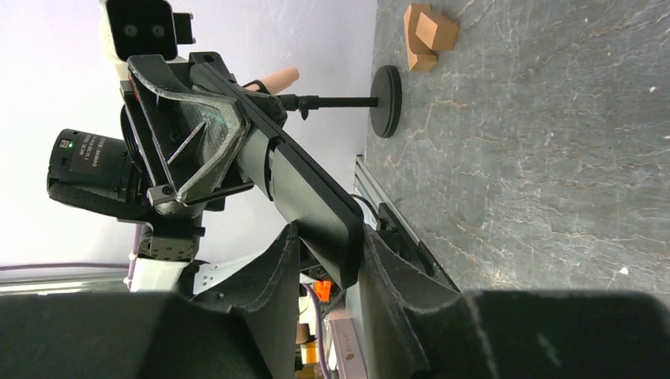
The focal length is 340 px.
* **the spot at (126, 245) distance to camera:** 77 cm
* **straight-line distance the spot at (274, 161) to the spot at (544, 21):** 22 cm
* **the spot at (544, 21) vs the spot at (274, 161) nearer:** the spot at (274, 161)
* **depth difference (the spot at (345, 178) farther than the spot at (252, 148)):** 64 cm
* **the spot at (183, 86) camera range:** 20 cm
